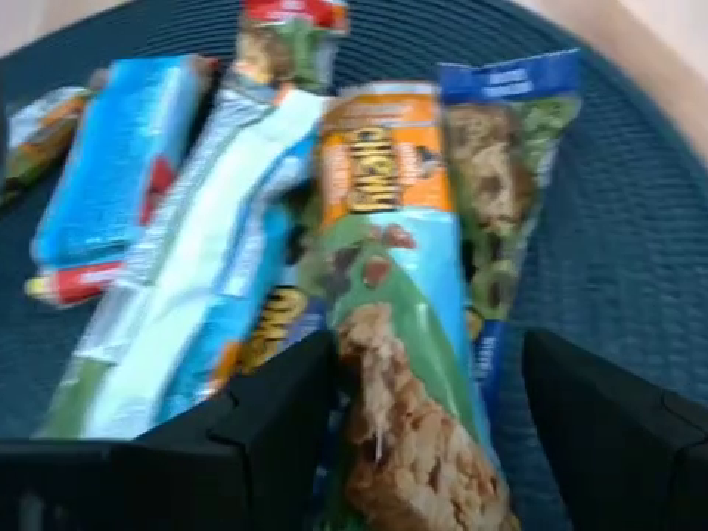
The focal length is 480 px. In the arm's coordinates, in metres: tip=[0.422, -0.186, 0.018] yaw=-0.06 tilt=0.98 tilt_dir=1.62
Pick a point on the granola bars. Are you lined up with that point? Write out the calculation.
Granola bars: pixel (398, 295)
Going straight down, the gripper lands at: (431, 354)
Error right in the picture ≈ -0.005 m
Error up in the picture ≈ 0.005 m
Picture right, in the arm's axes = (cos(yaw), sin(yaw)) = (cos(-0.06), sin(-0.06)) = (0.998, -0.060)
Picture up, in the arm's axes = (-sin(yaw), cos(yaw)) = (0.060, 0.998)
Move = error right × picture right + error up × picture up = -0.005 × (0.998, -0.060) + 0.005 × (0.060, 0.998) = (-0.005, 0.005) m
Target = tip + move = (0.422, -0.186) + (-0.005, 0.005) = (0.417, -0.181) m
Distance to move = √((-0.005)² + 0.005²) = 0.007 m
Lined up (within 0.02 m)? 0.007 < 0.02, so yes
